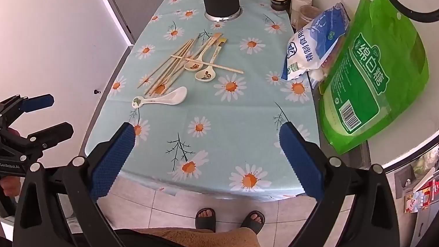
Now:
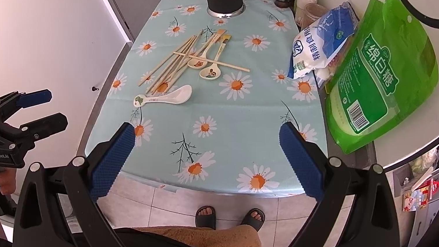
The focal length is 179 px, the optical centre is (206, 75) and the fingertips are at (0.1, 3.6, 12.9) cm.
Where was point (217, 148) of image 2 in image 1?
[211, 147]
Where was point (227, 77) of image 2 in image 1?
[222, 79]
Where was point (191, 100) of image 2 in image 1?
[186, 101]
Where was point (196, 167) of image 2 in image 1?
[189, 165]
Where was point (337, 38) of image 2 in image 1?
[329, 39]
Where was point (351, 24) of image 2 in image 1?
[342, 24]
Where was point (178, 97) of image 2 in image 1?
[174, 98]
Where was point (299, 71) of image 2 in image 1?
[293, 73]
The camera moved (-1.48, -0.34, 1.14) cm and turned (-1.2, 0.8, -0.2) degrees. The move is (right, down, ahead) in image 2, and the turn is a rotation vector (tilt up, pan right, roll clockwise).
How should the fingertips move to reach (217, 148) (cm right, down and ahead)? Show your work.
Same point in image 1: (211, 147)
Lens distortion: small
Corrected for the turn = (211, 147) rotated by (1.2, -0.8, 0.2) degrees = (208, 143)
Parallax in x = 208 − 217 = -9 px, too small to triangulate
Depth by eye ≈ 27.6 cm
Right of the camera ≈ 1.9 cm
Down from the camera ≈ 11.9 cm
Offset = (right, down, depth) − fingertips = (1.9, 11.9, 27.6) − (0.1, 3.6, 12.9) = (1.8, 8.3, 14.7) cm
Between the fingers? no
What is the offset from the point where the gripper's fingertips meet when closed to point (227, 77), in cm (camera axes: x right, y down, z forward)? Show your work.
Same point in image 1: (222, 79)
Lens distortion: small
Corrected for the turn = (222, 79) rotated by (1.2, -0.8, 0.2) degrees = (219, 75)
Parallax in x = 219 − 227 = -8 px, too small to triangulate
Depth by eye ≈ 36.4 cm
Right of the camera = (x − centre x) × depth ÷ focal length = (227 − 206) × 36.4 ÷ 179 = 4.3 cm
Down from the camera = (y − centre y) × depth ÷ focal length = (77 − 75) × 36.4 ÷ 179 = 0.4 cm
Offset = (right, down, depth) − fingertips = (4.3, 0.4, 36.4) − (0.1, 3.6, 12.9) = (4.2, -3.2, 23.5) cm
Between the fingers? no
